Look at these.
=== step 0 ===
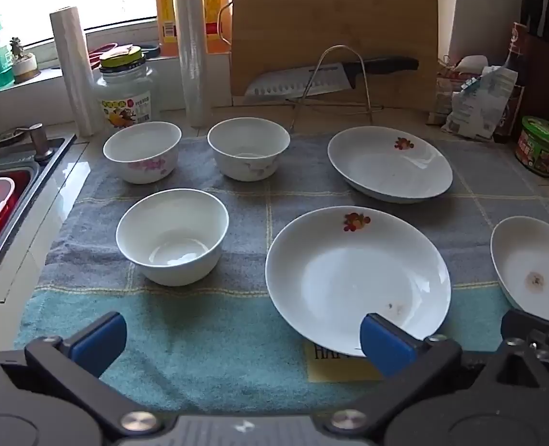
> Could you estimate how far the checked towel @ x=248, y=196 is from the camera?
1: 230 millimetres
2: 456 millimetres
2
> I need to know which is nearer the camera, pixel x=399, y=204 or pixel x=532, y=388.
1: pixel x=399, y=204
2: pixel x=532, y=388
2
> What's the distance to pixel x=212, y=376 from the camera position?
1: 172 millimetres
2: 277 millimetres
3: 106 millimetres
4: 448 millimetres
2
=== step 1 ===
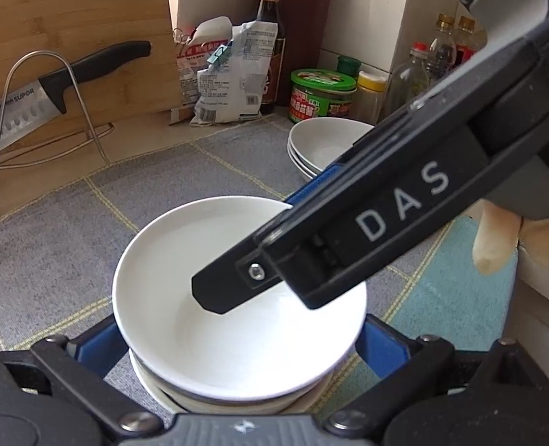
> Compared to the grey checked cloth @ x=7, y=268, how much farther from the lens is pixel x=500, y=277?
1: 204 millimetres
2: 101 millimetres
2
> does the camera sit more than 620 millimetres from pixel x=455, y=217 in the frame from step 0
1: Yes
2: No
2
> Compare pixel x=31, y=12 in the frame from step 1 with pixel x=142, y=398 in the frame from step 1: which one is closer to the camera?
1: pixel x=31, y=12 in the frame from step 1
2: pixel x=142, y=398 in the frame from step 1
2
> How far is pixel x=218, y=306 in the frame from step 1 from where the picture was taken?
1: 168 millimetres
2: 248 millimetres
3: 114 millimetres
3
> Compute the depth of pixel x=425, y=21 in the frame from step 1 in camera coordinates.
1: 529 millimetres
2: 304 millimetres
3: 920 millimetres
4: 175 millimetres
1
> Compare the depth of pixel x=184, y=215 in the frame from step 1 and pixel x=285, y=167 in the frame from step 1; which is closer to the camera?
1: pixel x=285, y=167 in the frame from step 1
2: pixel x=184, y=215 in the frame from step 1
2
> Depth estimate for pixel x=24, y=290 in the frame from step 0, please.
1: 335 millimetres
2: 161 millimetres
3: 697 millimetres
1
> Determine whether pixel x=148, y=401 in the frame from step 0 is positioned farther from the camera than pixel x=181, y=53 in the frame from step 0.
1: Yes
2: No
2
